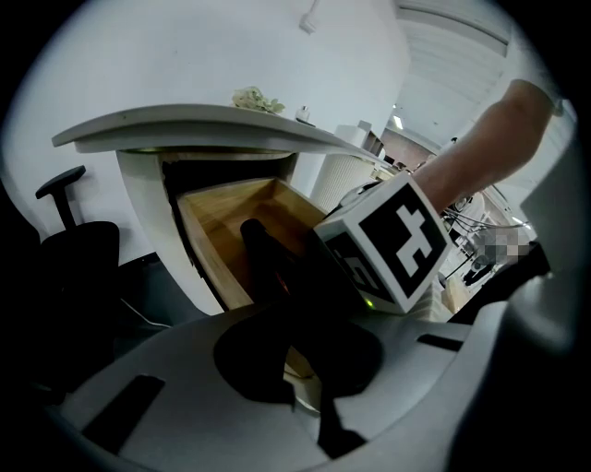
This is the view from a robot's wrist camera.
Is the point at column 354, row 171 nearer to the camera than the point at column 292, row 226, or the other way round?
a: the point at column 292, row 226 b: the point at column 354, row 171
a: the point at column 292, row 226
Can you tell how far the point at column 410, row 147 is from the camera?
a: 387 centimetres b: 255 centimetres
a: 387 centimetres
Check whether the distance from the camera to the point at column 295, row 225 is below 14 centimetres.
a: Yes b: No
b: No
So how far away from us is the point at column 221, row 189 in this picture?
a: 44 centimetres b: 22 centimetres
b: 22 centimetres
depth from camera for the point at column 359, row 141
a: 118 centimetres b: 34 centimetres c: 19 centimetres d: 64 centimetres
d: 64 centimetres
